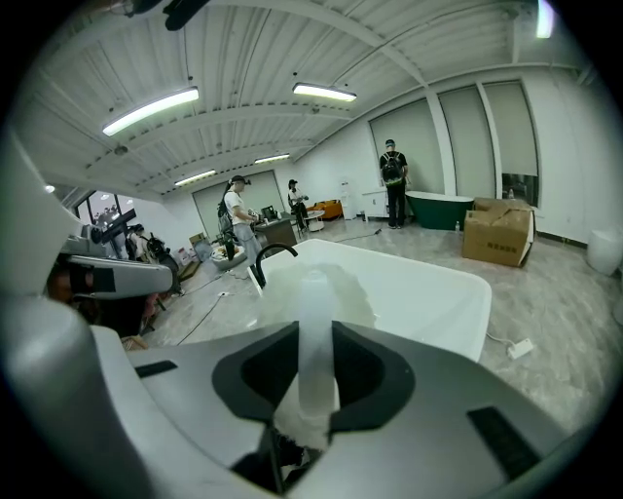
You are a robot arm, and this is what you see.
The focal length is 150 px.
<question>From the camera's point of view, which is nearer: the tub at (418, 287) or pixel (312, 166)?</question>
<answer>The tub at (418, 287) sits closer.</answer>
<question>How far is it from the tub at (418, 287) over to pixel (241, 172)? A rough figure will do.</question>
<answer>Best guess: 623 cm.</answer>
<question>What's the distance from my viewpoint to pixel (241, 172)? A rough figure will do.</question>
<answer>Roughly 489 cm from the viewpoint.</answer>
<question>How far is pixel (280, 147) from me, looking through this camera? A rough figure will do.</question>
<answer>It's about 391 cm away.</answer>
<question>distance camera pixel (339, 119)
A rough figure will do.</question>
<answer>About 313 cm.</answer>
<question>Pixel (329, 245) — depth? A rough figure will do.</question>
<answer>It's 126 cm away.</answer>
